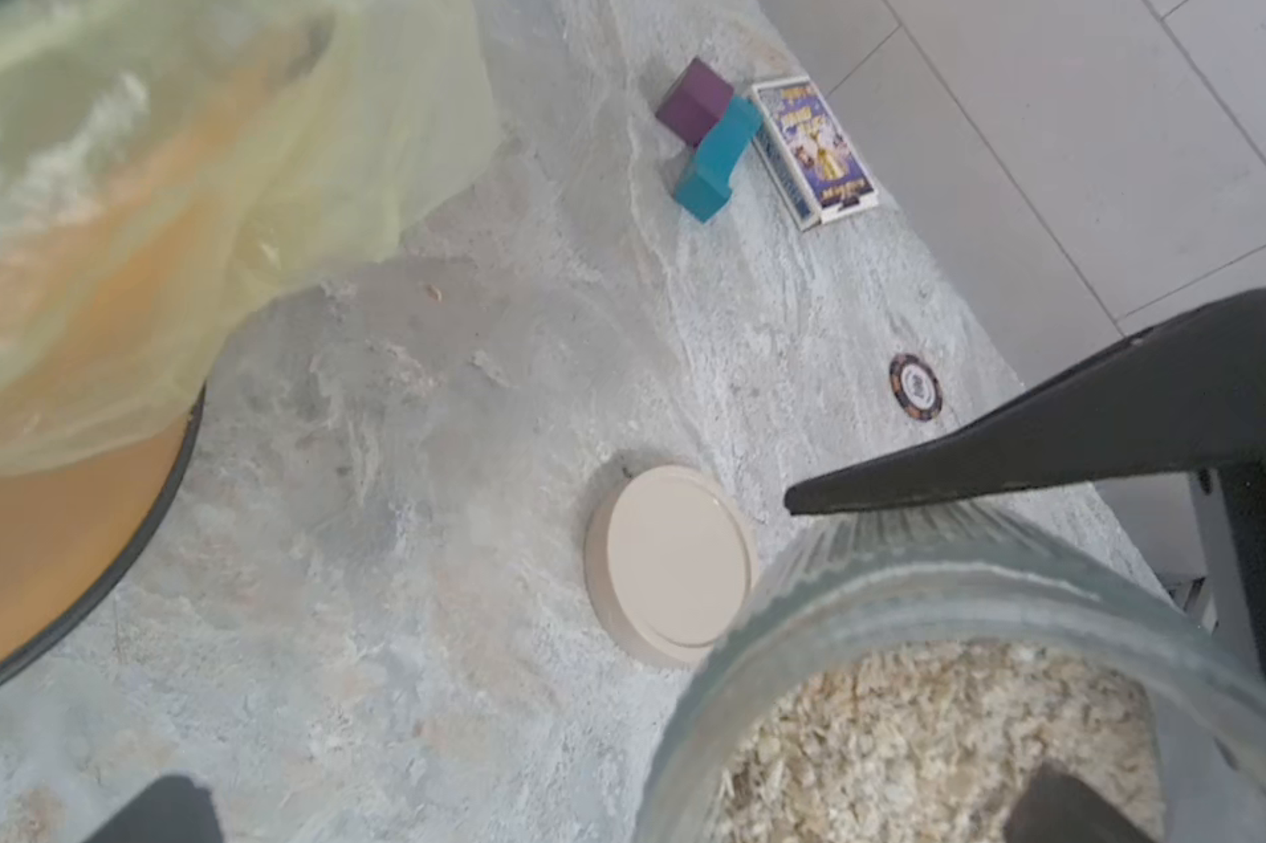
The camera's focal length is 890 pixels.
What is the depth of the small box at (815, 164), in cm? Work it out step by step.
True size: about 9.2 cm
Edges: (772, 80), (842, 217)
Apparent size = sqrt((842 - 772)^2 + (217 - 80)^2) = 154 px
Depth = focal length * true size / apparent size = 890 * 9.2 / 154 = 53.2 cm
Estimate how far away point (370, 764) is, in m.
0.308
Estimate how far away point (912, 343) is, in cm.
54.8
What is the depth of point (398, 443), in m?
0.360
